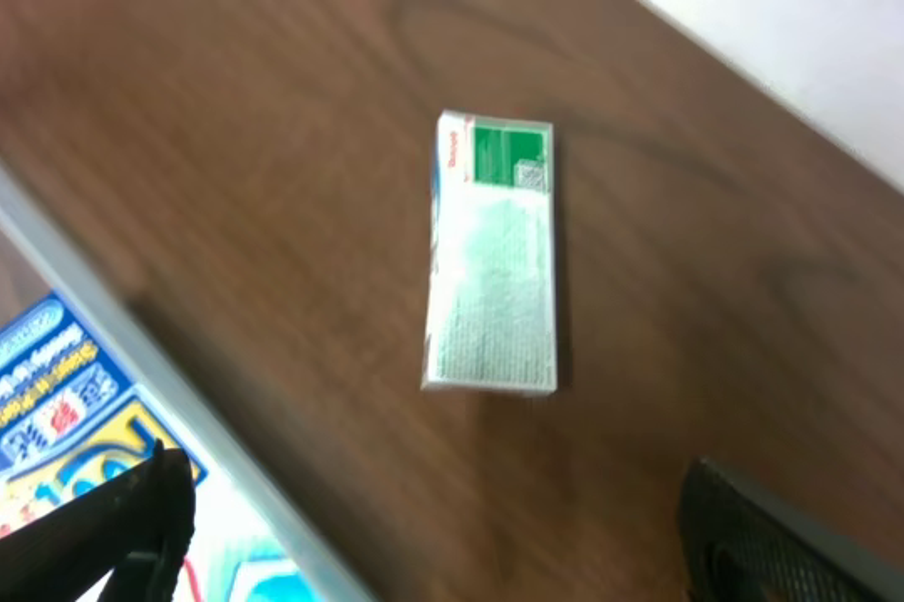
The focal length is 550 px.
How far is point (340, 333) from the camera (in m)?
0.236
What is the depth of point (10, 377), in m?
0.184
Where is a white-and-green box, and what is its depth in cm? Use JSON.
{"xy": [493, 336], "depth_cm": 21.4}
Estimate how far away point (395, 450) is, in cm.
22.4
